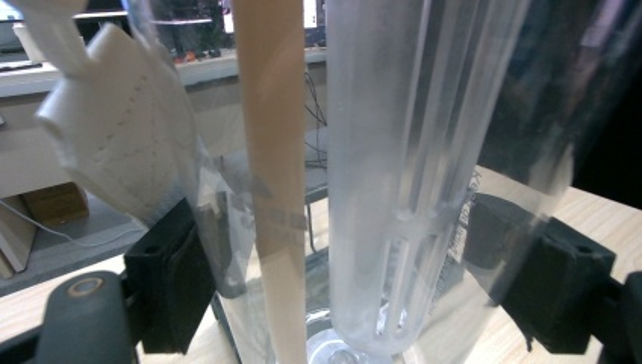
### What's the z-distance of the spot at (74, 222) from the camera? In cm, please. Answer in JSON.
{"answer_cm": 161.9}

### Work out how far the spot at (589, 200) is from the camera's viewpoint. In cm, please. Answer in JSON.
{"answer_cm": 45.7}

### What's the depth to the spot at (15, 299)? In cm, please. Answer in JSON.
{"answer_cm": 33.4}

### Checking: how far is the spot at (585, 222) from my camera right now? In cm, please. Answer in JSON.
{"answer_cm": 41.7}

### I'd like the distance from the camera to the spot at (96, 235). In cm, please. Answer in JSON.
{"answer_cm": 151.4}

